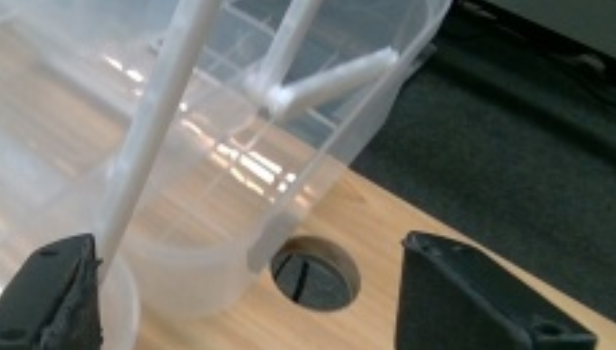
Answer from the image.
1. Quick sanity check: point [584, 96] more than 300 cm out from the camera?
No.
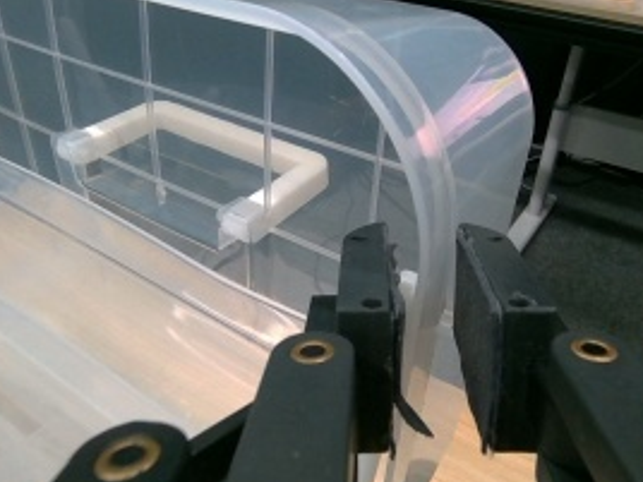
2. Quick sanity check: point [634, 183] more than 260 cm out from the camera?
No.
